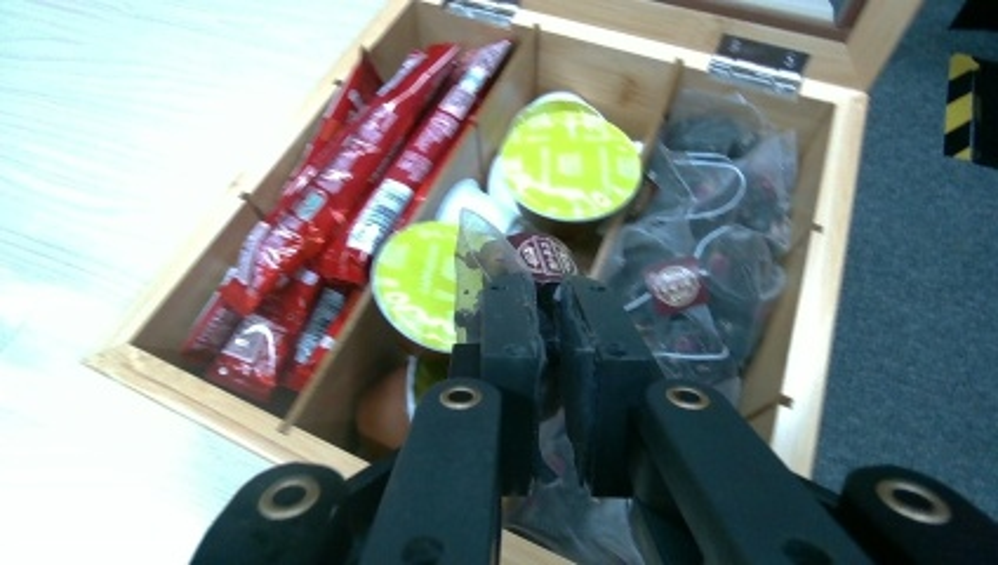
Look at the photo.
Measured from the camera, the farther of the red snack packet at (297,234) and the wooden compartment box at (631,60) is the wooden compartment box.
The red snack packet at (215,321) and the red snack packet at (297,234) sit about five centimetres from each other.
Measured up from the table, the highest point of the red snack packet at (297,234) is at eight centimetres.
